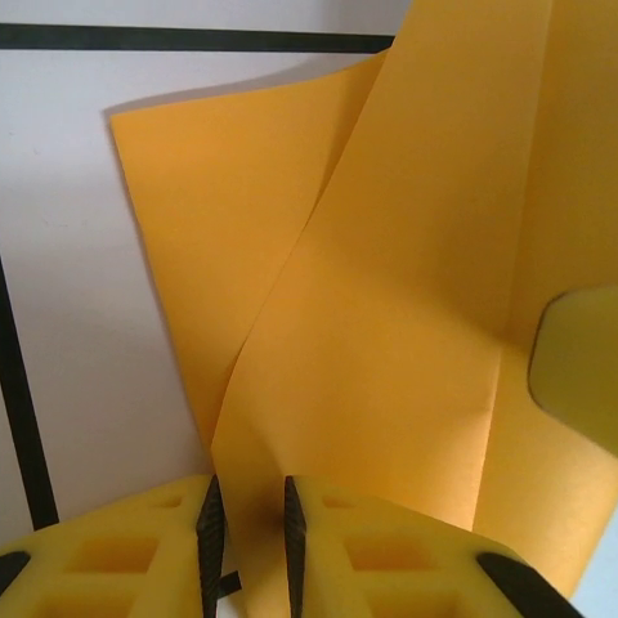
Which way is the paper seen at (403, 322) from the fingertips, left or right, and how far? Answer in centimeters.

right: 3 centimeters

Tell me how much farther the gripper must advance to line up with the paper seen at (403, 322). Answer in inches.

1 inch

